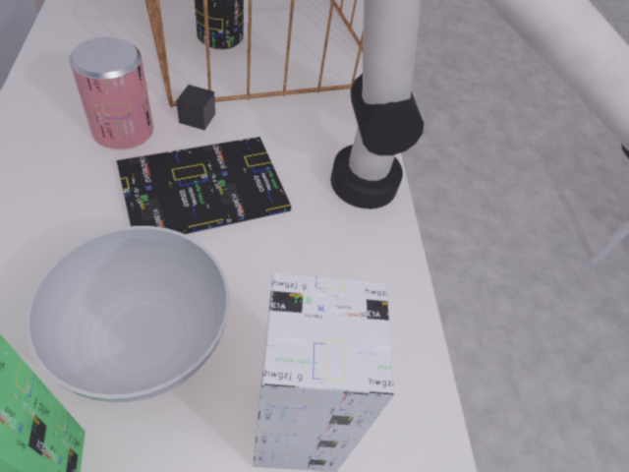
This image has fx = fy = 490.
<question>Is the can located at (113,91) nearer than 0.3 m to the camera or not?</question>
<answer>nope</answer>
<question>Would you say the bowl located at (128,314) is behind the box located at (321,371), depth-wise, from the camera's view?</question>
<answer>yep</answer>
<question>I'm checking: the book located at (202,187) further than 1 m from the camera?</question>
<answer>nope</answer>
<question>Where along the depth axis is point (103,261), counting from the camera (metres)? Digits only.</question>
<answer>0.463</answer>
<question>Given point (128,139) and point (450,152), return the one farther from the camera.</question>
<answer>point (450,152)</answer>
<question>Is point (494,433) set back farther from the camera than point (233,260)?</question>
<answer>yep</answer>
<question>Along the viewing direction, how far away is point (106,277) (metres)? Digits only.</question>
<answer>0.470</answer>
